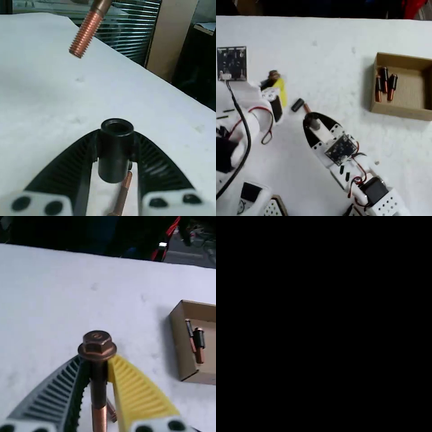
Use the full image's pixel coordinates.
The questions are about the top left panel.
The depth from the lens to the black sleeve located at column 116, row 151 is 123 mm.
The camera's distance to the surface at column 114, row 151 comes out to 123 mm.
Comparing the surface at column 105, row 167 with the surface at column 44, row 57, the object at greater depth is the surface at column 44, row 57.
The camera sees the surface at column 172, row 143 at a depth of 324 mm.
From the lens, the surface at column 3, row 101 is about 325 mm away.
